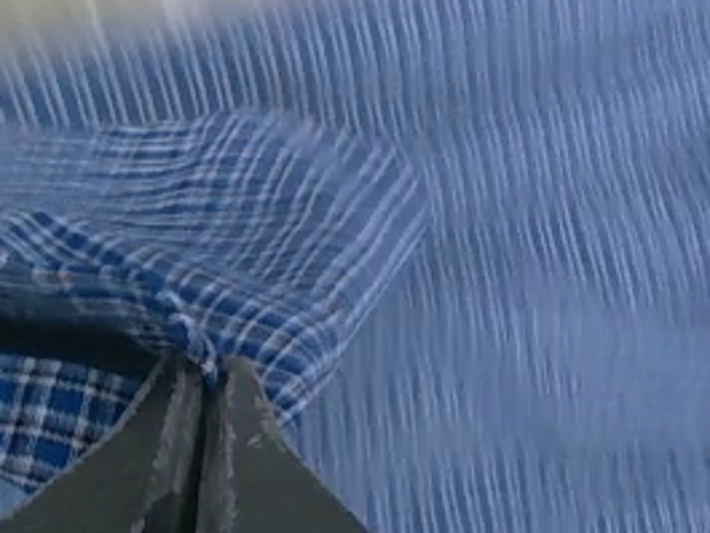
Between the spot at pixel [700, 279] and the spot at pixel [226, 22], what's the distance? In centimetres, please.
22.9 centimetres

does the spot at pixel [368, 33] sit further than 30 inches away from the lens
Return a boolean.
false

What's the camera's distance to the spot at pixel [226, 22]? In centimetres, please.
34.1 centimetres

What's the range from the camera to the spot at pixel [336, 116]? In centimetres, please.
35.7 centimetres

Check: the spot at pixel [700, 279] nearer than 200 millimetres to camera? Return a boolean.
false

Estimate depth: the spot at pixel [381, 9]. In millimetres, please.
366 millimetres

